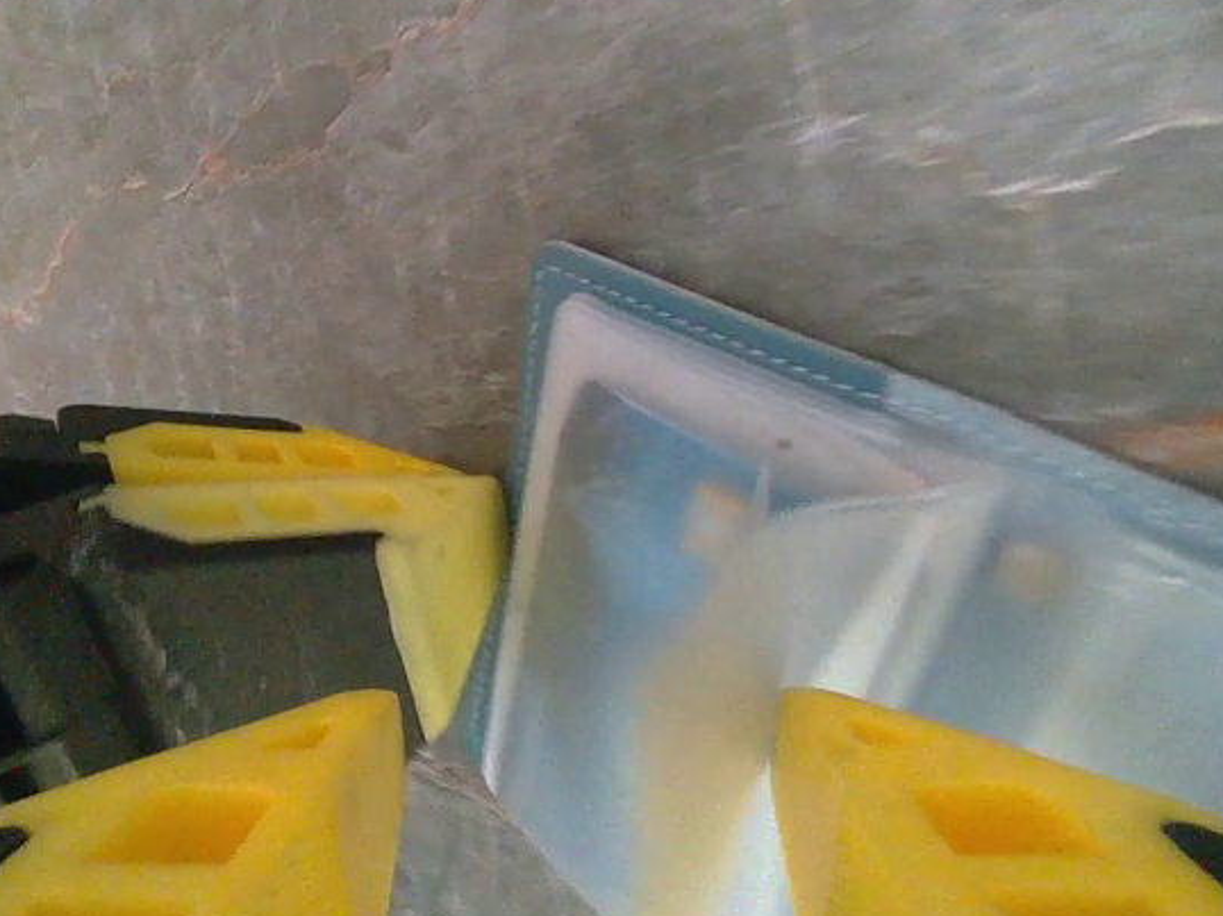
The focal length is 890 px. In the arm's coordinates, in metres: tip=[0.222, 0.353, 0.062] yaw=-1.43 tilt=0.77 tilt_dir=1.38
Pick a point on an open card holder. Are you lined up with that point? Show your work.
Open card holder: pixel (758, 517)
Where the gripper would land if lowered vertically: (763, 615)
Offset right in the image: about -0.002 m
Offset up in the image: about 0.013 m
Image right, in the arm's axes = (cos(yaw), sin(yaw)) = (cos(-1.43), sin(-1.43)) = (0.140, -0.990)
Image up, in the arm's axes = (-sin(yaw), cos(yaw)) = (0.990, 0.140)
Move = offset right * image right + offset up * image up = -0.002 * (0.140, -0.990) + 0.013 * (0.990, 0.140) = (0.013, 0.004) m
Target = tip + move = (0.222, 0.353) + (0.013, 0.004) = (0.235, 0.357) m
Length of the move = sqrt(0.013^2 + 0.004^2) = 0.014 m
Lined up (within 0.02 m)? 0.014 < 0.02, so yes
